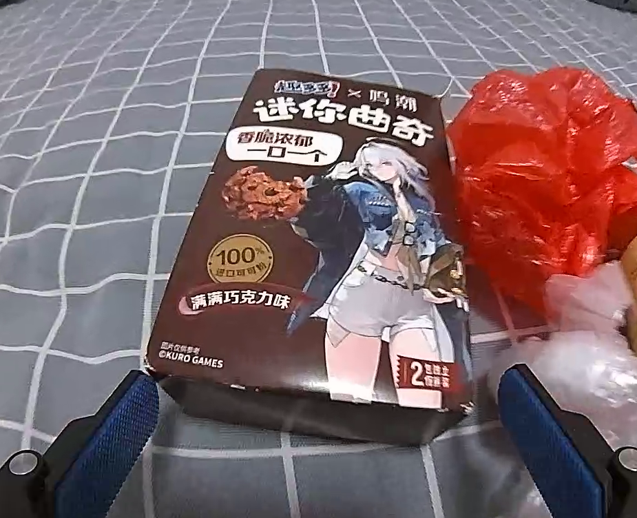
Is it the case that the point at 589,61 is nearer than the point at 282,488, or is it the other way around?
the point at 282,488

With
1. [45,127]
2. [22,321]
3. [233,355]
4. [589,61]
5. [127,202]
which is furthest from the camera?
[589,61]

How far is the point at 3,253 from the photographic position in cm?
17.7

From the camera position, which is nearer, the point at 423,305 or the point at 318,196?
the point at 423,305

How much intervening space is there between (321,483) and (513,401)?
0.229 ft

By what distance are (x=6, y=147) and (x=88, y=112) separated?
0.222 ft

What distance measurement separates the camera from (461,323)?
0.12 m

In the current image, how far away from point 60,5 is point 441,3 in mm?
553

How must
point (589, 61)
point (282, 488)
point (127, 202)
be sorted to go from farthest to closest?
point (589, 61)
point (127, 202)
point (282, 488)

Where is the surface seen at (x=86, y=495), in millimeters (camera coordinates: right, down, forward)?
(-47, 48, 67)

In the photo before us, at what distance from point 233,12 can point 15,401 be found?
414 mm

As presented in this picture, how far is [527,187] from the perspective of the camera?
0.436 feet

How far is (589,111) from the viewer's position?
0.15 metres

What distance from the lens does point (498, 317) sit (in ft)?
0.55

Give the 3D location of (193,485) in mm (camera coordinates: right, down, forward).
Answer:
(-42, 75, 123)

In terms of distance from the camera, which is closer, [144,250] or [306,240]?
[306,240]

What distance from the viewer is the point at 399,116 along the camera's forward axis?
0.562 feet

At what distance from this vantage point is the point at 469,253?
150mm

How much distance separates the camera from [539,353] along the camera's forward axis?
113 mm

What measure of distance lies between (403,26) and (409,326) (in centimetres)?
37.3

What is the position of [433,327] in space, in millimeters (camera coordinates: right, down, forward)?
(32, 19, 114)

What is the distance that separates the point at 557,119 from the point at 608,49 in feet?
1.57

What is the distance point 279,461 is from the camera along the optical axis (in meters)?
0.13
